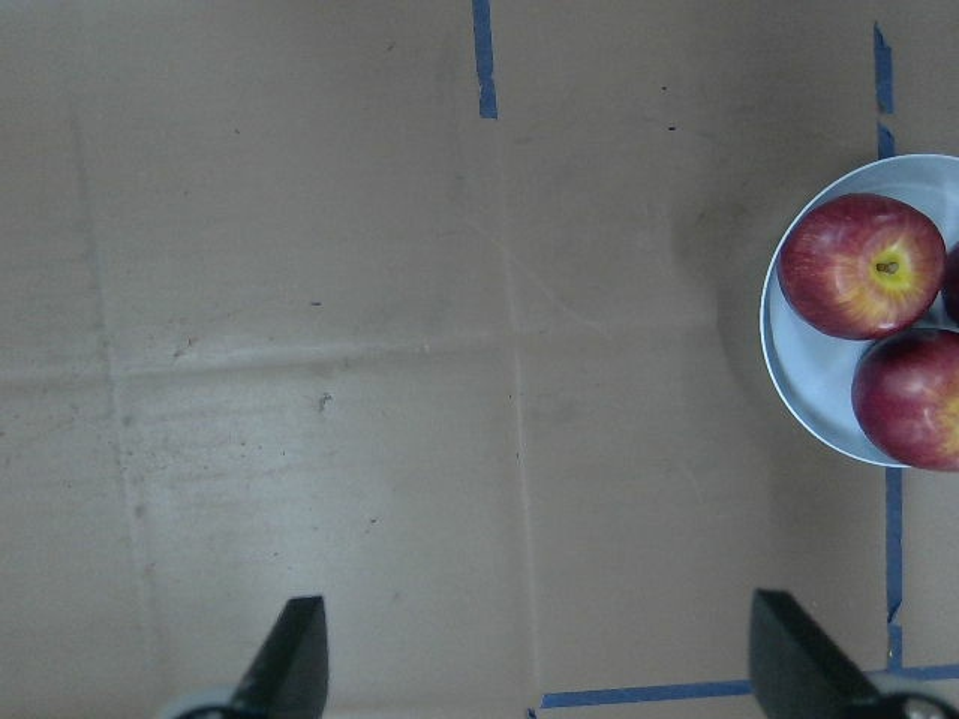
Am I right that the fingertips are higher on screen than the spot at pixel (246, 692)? Yes.
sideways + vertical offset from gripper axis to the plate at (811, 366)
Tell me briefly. Translate 7.2 in to the right and 1.0 in up.
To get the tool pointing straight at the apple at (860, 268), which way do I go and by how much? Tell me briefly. Shift it 7.0 in to the right and 3.2 in up.
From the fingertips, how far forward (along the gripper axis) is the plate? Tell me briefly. 10.3 in in the pointing direction.
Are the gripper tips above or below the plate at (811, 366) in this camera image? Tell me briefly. In the camera image, the gripper tips are below the plate at (811, 366).
